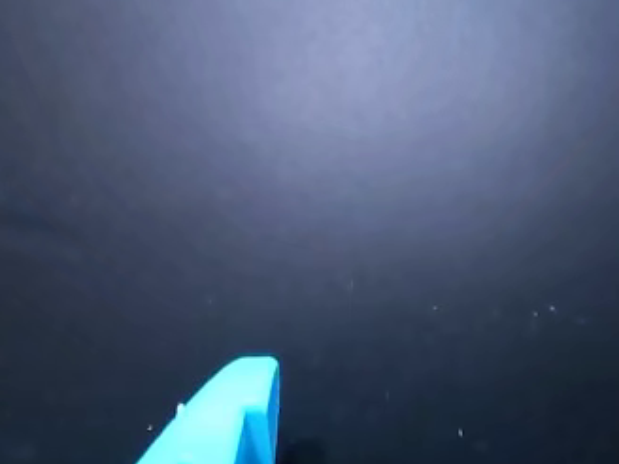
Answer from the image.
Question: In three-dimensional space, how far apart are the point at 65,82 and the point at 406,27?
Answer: roughly 10.6cm

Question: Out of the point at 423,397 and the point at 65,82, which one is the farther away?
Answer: the point at 65,82

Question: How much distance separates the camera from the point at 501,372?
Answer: roughly 17.1cm

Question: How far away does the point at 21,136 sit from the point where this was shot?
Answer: roughly 20.0cm

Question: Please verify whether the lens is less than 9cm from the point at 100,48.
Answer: no

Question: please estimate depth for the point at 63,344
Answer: roughly 18.3cm

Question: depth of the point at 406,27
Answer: roughly 19.9cm

